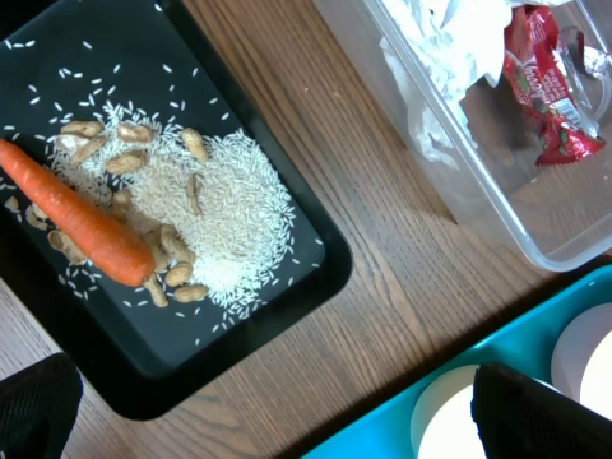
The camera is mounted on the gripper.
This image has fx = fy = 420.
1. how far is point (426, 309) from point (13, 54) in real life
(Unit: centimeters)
Measured point to point, point (13, 54) and point (426, 309) are 34.0 centimeters apart.
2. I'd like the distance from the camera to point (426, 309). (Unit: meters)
The distance between the lens and point (426, 309) is 0.323 meters.
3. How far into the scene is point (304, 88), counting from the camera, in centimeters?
Point (304, 88) is at a depth of 28.9 centimeters.
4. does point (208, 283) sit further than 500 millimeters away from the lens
No
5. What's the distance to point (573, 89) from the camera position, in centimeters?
The estimated depth of point (573, 89) from the camera is 30.4 centimeters.
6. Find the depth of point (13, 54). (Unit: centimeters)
From where the picture was taken, point (13, 54) is about 25.7 centimeters away.
